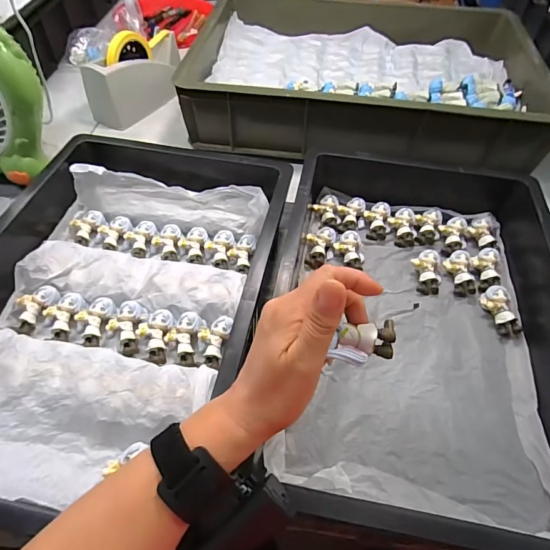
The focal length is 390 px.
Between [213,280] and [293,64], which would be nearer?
[213,280]

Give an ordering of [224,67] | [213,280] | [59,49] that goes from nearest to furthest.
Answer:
[213,280], [224,67], [59,49]

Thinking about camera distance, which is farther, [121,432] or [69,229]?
[69,229]

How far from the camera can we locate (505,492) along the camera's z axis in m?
0.359

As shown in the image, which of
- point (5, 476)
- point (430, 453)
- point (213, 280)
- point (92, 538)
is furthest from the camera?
point (213, 280)

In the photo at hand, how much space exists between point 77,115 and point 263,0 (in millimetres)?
434

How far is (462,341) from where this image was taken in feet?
1.511

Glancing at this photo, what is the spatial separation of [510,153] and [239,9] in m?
0.592

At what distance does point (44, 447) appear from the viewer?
358 mm

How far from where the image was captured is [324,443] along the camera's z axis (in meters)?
0.378

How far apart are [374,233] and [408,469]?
301 mm

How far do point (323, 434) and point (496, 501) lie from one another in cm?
16.5

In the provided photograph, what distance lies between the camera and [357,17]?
821 mm

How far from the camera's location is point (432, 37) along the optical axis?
817 mm

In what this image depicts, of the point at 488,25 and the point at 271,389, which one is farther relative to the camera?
the point at 488,25

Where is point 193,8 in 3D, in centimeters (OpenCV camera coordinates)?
(-20.5, -66.8, 99.7)

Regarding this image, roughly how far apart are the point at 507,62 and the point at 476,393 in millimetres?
652

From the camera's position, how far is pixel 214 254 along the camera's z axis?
0.500 metres

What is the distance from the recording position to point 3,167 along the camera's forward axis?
566 mm

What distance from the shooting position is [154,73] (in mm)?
711

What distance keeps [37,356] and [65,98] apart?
0.557 metres

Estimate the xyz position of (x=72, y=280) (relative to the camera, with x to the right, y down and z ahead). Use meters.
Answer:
(-0.232, 0.007, 0.451)

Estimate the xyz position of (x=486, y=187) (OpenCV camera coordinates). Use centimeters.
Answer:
(29.3, -12.1, 54.3)
